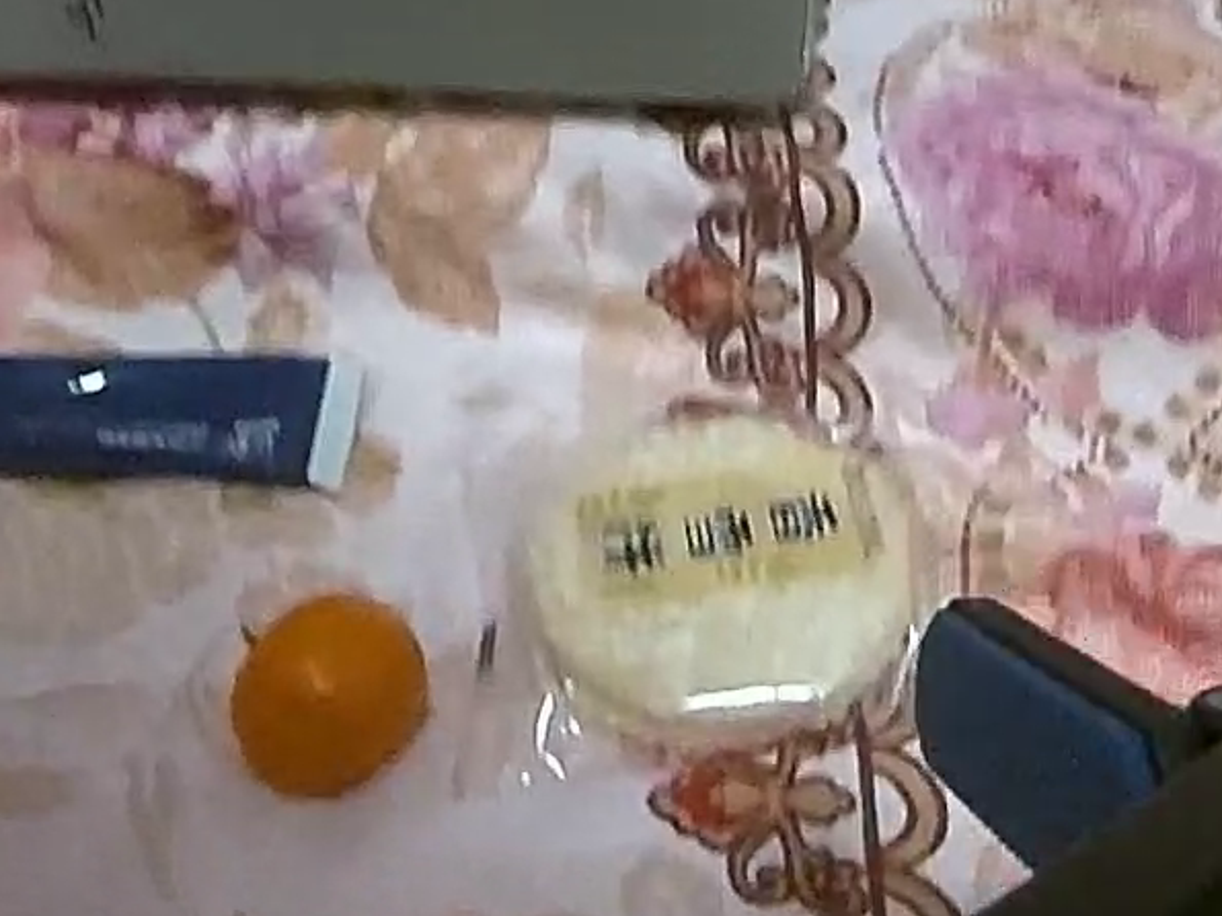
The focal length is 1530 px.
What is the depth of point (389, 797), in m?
0.25
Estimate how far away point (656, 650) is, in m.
0.26
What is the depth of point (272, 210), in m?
0.36
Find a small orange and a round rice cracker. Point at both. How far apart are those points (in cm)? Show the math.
Small orange: pixel (327, 693), depth ≈ 25.0 cm
Round rice cracker: pixel (719, 596), depth ≈ 26.4 cm
Difference across the image ≈ 7.0 cm
Depth difference = 26.4 - 25.0 = 1.4 cm
Total distance = sqrt(difference across the image^2 + depth difference^2) = sqrt(7.0^2 + 1.4^2) = 7.1 cm
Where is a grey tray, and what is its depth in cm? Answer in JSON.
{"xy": [204, 31], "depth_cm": 34.0}
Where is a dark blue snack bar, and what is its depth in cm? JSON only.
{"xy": [19, 415], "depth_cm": 33.6}
